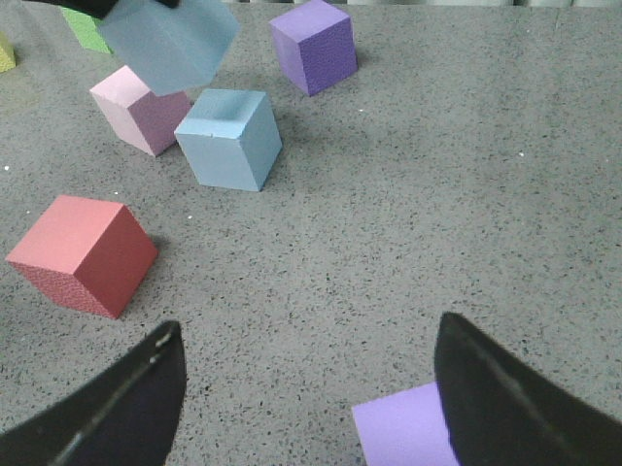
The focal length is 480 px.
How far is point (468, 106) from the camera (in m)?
0.435
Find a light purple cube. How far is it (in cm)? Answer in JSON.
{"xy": [314, 38], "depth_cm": 44.9}
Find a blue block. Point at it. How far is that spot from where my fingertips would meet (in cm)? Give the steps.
Where the fingertips would meet: at (320, 352), depth ~ 11.7 cm
Blue block: at (227, 136), depth ~ 36.9 cm
Forward = object depth - fingertip depth = 36.9 - 11.7 = 25.2 cm
Right of the fingertips ~ -6.5 cm
Down from the fingertips ~ -9.8 cm
Straight-line distance = sqrt(forward**2 + right**2 + down**2) = sqrt(25.2**2 + (-6.5)**2 + (-9.8)**2) = 27.8 cm
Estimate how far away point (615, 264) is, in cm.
31.1
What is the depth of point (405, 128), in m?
0.431
